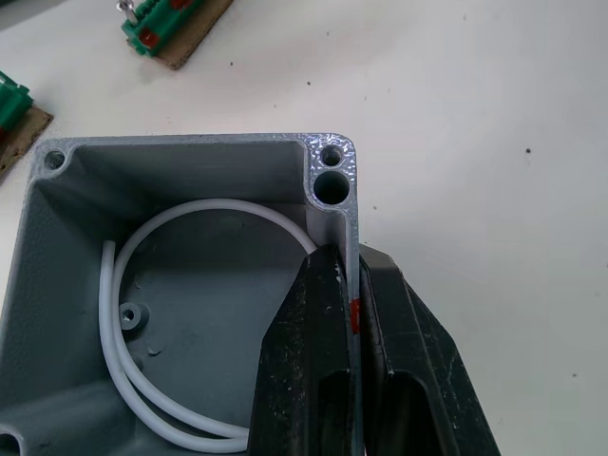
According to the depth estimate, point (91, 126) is 15.8 centimetres from the camera.
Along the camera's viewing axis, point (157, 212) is 11.4 centimetres out.
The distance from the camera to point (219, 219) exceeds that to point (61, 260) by 2.2 centimetres.
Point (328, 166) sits 7.9 centimetres from the camera.
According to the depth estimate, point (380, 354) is 6.0 centimetres from the camera.
